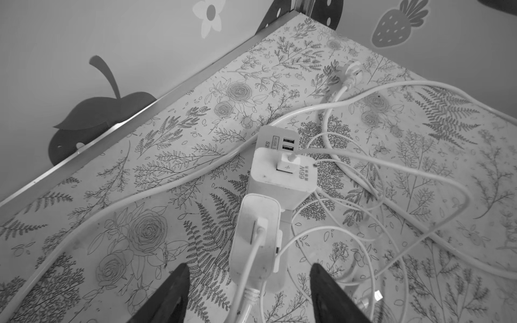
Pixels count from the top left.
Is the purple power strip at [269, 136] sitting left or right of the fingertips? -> right
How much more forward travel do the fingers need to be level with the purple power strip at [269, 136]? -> 11.2 cm
